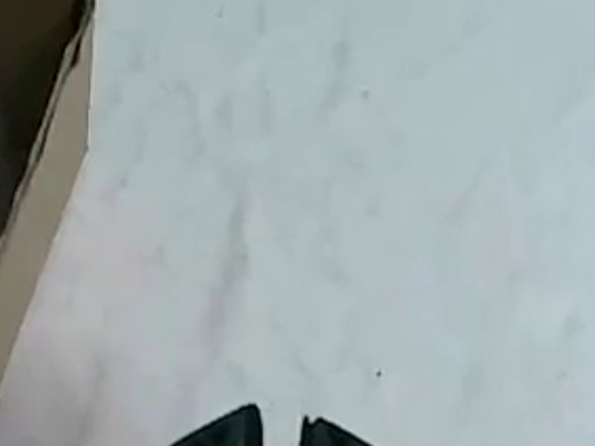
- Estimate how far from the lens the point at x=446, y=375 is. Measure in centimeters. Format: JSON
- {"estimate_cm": 21.0}
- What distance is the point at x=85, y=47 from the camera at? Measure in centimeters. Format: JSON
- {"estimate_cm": 16.6}
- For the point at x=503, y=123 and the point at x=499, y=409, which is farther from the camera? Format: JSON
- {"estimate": "point at x=503, y=123"}
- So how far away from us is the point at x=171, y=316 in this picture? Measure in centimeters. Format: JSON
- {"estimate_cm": 20.4}
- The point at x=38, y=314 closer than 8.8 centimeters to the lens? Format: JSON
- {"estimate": false}
